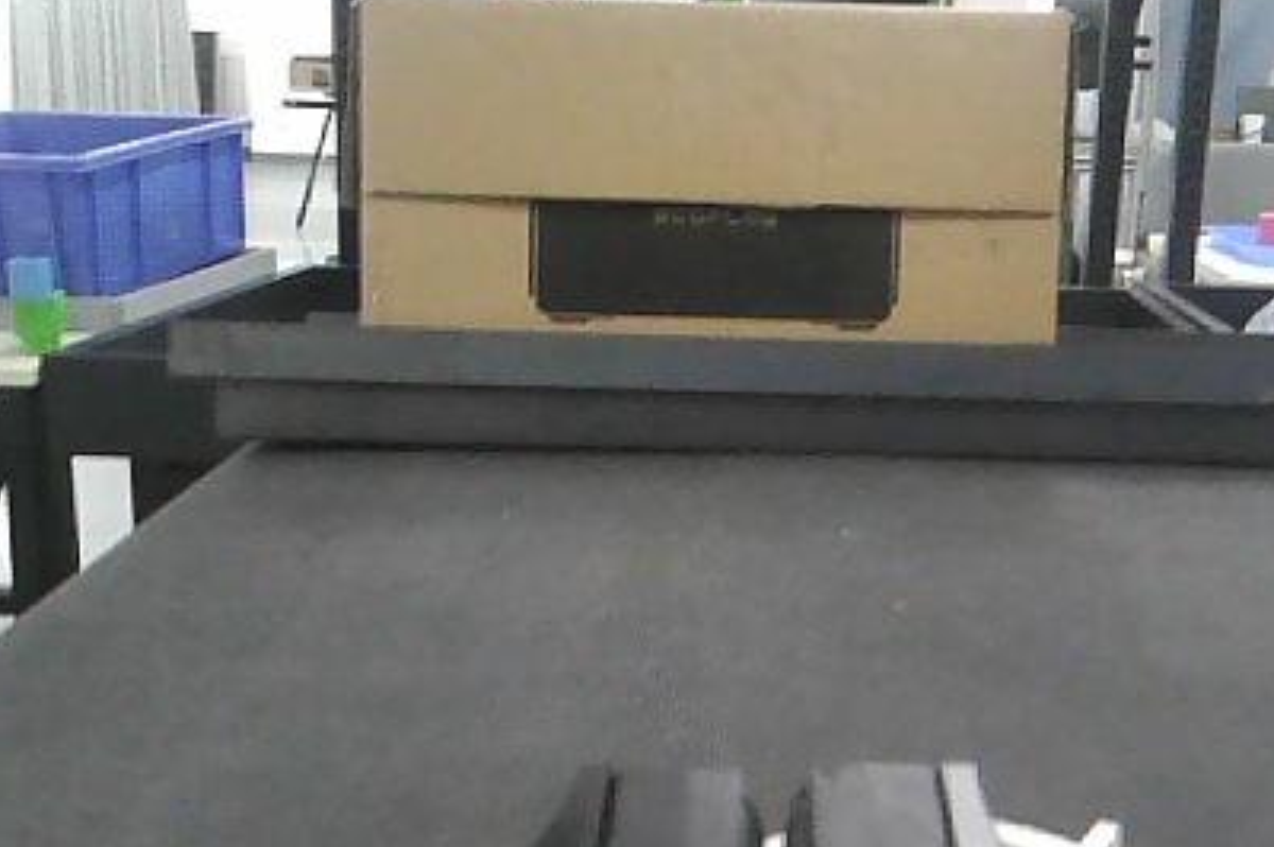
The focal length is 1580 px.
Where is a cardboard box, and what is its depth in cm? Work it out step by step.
Position in the image: (785, 173)
Opposite edges: (363, 159), (1060, 178)
Span in pixels = √((1060 - 363)² + (178 - 159)²) = 697 px
Real span ≈ 46.3 cm
Depth = focal length · real span / span in pixels = 1580 · 46.3 / 697 = 105.0 cm
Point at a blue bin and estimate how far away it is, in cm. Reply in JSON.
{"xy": [132, 199], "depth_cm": 167.5}
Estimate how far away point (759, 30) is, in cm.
102.7
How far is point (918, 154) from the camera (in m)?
1.027
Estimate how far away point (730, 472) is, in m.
1.006
